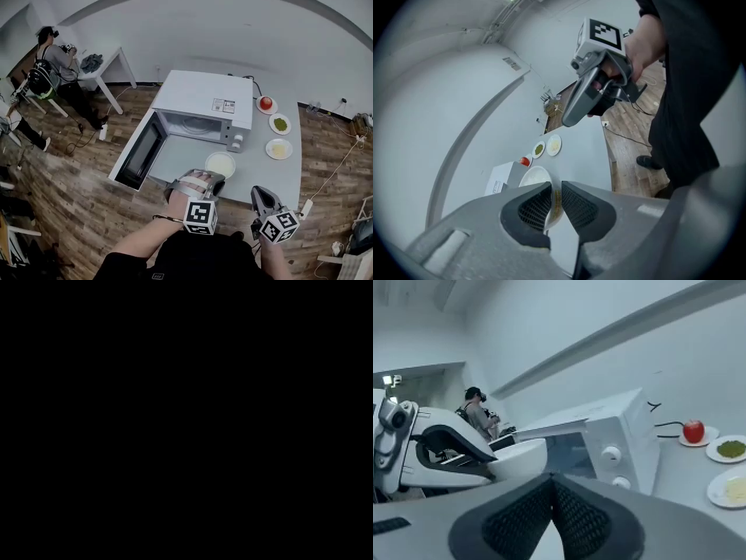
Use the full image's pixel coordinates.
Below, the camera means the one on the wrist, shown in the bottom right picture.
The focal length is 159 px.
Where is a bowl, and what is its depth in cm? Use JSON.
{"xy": [520, 459], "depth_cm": 17.1}
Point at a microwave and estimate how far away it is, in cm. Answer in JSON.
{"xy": [621, 431], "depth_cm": 29.3}
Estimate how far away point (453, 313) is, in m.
2.390
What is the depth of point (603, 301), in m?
1.186
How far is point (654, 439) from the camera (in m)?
0.475
